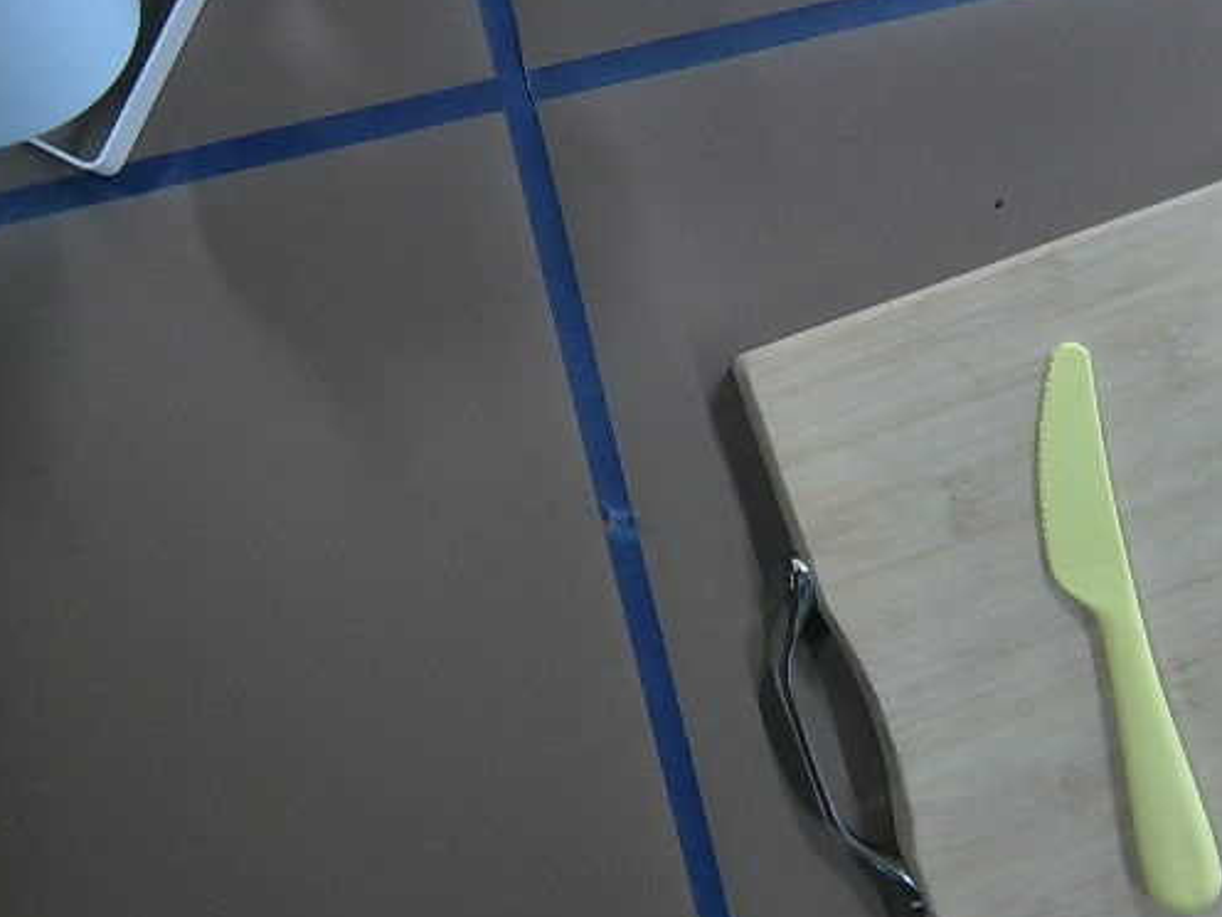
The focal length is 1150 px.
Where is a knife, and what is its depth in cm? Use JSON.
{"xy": [1178, 856], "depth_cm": 34.7}
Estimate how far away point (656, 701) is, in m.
0.355
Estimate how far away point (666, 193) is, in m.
0.352
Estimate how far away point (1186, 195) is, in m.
0.352
